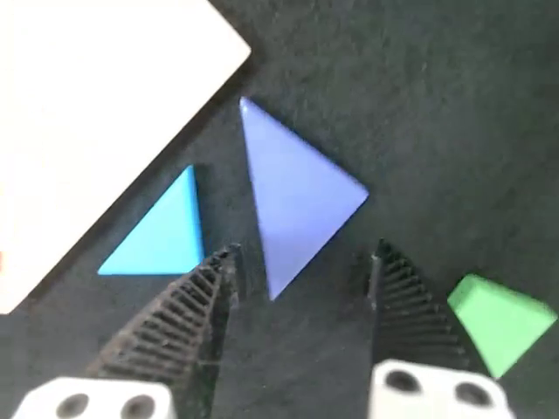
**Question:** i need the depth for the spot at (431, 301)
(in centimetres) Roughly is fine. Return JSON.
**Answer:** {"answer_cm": 10}

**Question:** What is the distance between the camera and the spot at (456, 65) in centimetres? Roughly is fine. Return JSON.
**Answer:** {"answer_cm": 12}

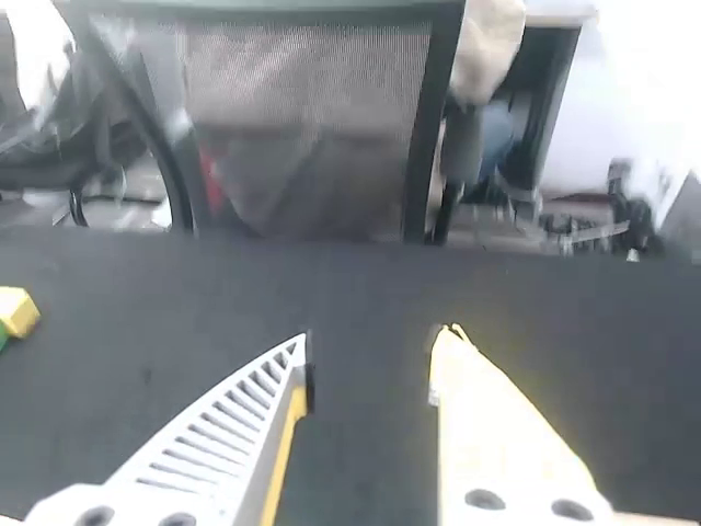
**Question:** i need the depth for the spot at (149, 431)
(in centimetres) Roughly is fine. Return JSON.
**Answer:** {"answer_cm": 39}

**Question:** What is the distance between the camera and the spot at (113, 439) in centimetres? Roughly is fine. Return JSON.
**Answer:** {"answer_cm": 38}

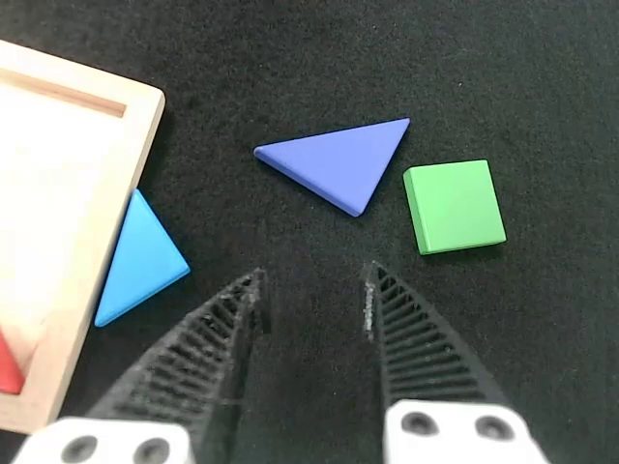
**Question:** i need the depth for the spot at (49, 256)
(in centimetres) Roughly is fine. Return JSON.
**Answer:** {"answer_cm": 15}

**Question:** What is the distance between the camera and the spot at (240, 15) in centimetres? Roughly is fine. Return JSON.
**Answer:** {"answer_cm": 19}

